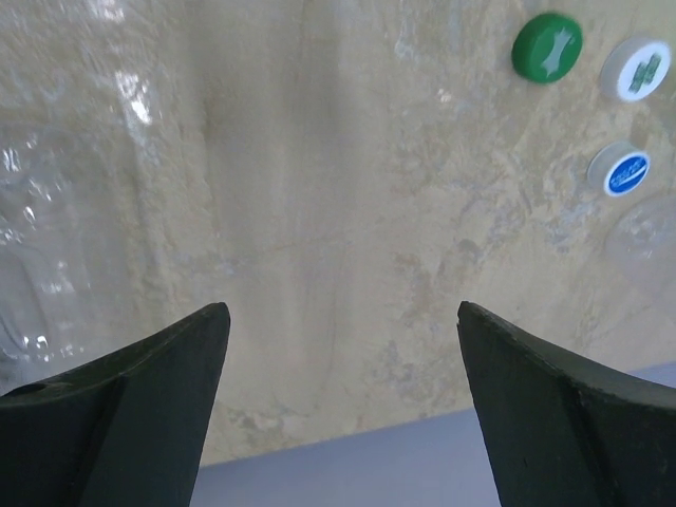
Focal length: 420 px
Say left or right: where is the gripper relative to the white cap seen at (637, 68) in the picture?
left
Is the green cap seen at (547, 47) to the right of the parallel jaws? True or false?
True
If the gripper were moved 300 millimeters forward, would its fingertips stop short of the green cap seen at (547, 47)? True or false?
False
